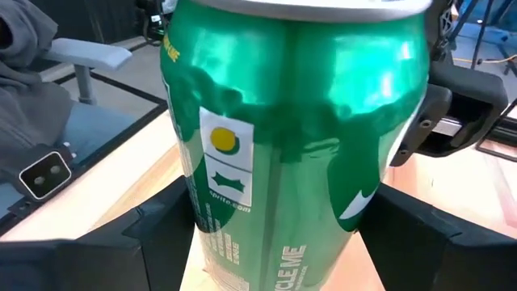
The gap between the jaw tips and the green can at pixel (295, 78) is about 66 mm.
